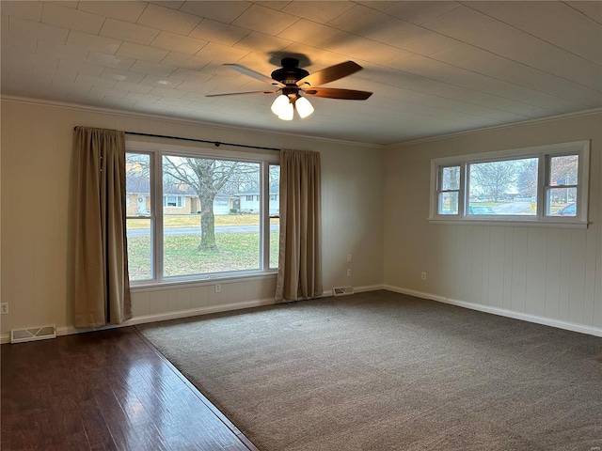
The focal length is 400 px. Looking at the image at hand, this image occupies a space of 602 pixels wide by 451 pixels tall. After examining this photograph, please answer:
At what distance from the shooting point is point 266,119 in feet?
16.0

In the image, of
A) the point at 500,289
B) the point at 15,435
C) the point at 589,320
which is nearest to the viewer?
the point at 15,435

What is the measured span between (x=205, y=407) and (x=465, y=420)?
1711mm

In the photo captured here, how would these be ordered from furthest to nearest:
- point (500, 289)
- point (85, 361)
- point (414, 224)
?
point (414, 224) → point (500, 289) → point (85, 361)

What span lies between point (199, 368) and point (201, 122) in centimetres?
301

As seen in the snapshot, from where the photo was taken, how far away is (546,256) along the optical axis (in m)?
4.78

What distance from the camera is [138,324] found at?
4.71 metres

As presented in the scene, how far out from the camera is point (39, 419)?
257 cm

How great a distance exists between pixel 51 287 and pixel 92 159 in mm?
1416

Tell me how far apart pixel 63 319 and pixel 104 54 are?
288 cm

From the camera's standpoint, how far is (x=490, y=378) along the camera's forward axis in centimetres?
325

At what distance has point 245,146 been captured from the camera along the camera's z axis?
5461 millimetres

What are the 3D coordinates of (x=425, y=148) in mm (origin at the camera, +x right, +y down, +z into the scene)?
(1898, -1167, 6164)

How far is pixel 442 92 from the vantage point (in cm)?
368

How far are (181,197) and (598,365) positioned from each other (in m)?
4.66

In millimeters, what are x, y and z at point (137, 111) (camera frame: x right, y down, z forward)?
(-1825, -1278, 4527)

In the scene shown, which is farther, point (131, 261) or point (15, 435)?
point (131, 261)

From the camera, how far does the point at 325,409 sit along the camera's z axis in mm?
2742

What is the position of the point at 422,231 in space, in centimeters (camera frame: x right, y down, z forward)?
(188, 9, 625)

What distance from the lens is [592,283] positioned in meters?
4.41

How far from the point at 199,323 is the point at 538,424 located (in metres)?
3.47

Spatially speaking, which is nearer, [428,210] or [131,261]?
[131,261]

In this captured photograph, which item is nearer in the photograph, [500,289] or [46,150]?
[46,150]
